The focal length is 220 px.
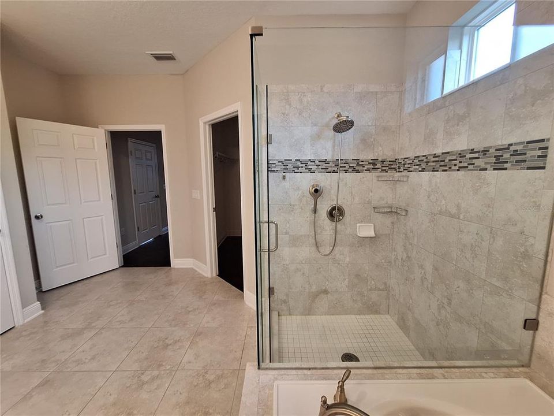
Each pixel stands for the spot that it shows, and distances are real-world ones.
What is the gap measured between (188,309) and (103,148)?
2485 millimetres

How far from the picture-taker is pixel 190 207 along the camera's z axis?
3.26m

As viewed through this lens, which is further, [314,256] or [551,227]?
[314,256]

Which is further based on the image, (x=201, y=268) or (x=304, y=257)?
(x=201, y=268)

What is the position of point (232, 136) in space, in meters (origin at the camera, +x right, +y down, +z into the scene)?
(-0.96, -1.57, 4.85)

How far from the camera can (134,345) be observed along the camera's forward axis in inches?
70.4

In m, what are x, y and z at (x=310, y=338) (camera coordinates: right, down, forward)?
(0.28, 1.09, 1.85)

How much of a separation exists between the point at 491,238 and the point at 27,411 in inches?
112

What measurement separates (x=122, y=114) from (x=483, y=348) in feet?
14.1

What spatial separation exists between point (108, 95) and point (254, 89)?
2.81 metres

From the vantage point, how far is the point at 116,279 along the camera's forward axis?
116 inches

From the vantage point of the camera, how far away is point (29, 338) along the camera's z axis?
6.12 feet

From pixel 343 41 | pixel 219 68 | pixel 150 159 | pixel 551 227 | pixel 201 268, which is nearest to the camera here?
pixel 551 227

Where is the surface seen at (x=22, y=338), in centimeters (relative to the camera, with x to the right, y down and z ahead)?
(-213, 109, 186)

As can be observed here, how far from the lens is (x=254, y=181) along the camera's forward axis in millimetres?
1330

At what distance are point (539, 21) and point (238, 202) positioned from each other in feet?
15.0

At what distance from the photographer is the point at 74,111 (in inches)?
120

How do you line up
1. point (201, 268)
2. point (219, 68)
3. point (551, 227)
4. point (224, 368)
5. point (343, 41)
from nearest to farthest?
point (551, 227)
point (224, 368)
point (343, 41)
point (219, 68)
point (201, 268)

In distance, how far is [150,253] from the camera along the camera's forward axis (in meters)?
4.02

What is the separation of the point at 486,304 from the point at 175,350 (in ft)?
7.04

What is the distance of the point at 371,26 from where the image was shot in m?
1.91

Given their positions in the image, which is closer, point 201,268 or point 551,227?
point 551,227

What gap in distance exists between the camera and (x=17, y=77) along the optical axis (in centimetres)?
246
